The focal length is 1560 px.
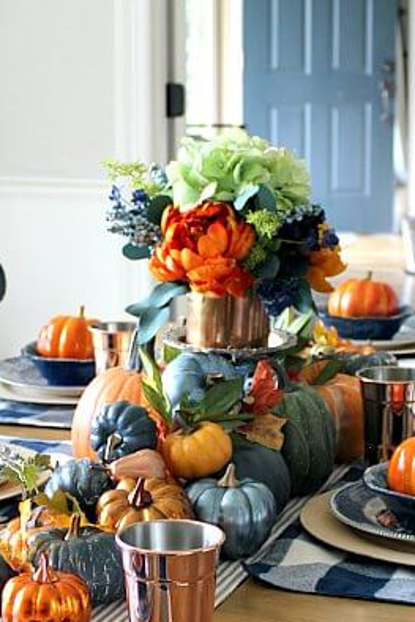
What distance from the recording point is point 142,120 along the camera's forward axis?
172 inches

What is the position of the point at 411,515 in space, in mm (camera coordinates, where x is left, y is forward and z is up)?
(-223, 1707, -224)

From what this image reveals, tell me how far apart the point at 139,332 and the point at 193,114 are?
8.92 metres

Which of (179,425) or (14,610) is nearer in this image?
(14,610)

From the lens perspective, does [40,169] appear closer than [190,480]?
No

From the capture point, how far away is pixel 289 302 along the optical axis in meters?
1.99

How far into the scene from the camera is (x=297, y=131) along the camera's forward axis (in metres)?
10.5

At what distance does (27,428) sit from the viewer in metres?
2.28

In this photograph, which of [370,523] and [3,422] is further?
[3,422]

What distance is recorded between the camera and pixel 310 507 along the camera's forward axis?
5.89ft

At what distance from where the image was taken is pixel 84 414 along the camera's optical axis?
1.89m

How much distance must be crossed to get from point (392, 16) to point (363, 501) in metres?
8.83

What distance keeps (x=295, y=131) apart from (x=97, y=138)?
622cm

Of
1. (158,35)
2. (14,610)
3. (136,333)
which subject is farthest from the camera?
(158,35)

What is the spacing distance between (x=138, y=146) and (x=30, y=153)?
13.5 inches

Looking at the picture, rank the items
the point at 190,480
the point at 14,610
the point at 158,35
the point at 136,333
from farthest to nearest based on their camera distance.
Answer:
1. the point at 158,35
2. the point at 136,333
3. the point at 190,480
4. the point at 14,610

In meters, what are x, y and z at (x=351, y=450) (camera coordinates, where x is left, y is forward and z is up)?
(-0.19, 2.08, -0.19)

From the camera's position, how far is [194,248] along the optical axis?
186 centimetres

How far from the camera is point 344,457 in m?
2.09

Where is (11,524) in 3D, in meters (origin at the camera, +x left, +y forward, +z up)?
(0.19, 1.54, -0.21)

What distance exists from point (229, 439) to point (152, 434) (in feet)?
0.31

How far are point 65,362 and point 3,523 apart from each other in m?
0.71

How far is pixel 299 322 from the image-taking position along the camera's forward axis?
84.2 inches
